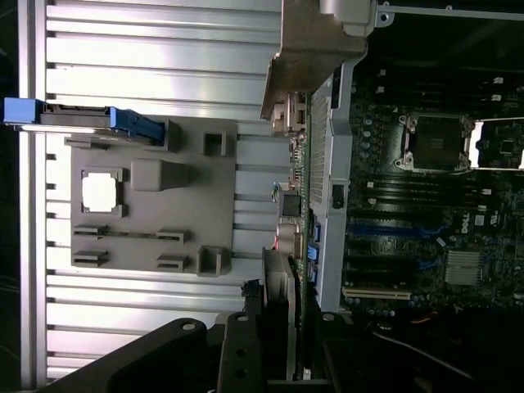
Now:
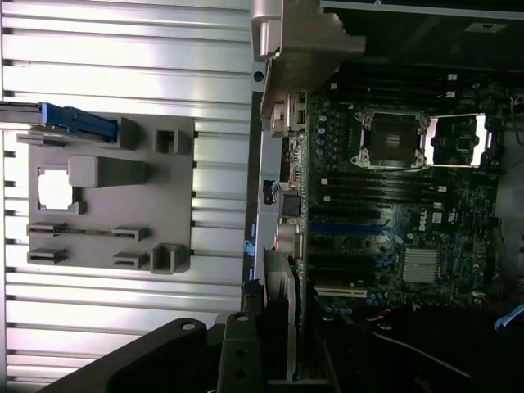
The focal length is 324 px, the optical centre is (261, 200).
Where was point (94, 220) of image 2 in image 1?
[136, 223]
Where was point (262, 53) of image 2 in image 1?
hidden
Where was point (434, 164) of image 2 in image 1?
[478, 167]
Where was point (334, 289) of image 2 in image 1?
[377, 291]
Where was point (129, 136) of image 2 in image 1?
[173, 139]
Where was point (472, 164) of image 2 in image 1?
[518, 167]
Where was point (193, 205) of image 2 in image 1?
[235, 207]
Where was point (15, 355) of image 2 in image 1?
[55, 357]
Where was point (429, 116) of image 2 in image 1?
[474, 119]
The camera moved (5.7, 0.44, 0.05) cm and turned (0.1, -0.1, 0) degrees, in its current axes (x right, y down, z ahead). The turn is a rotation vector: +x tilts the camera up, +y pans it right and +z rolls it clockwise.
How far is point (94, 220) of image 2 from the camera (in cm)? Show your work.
Match in image 1: (136, 223)
Lens distortion: small
With the camera's turn undone = (136, 223) rotated by (-0.1, 0.1, 0) degrees = (137, 224)
Parallax in x = 137 - 94 = 43 px
Pixels from centre = 137 - 261 = -124 px
Depth = (focal length * move right - pixels from centre * move ahead) / parallax = (324 * 5.7 - (-124) * 0.05) / 43 = (1846.8 - (-6.2)) / 43 = 1853 / 43 = 43.1 cm
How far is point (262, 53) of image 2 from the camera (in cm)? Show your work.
Match in image 1: hidden, so can't triangulate
Depth ≈ 26.4 cm
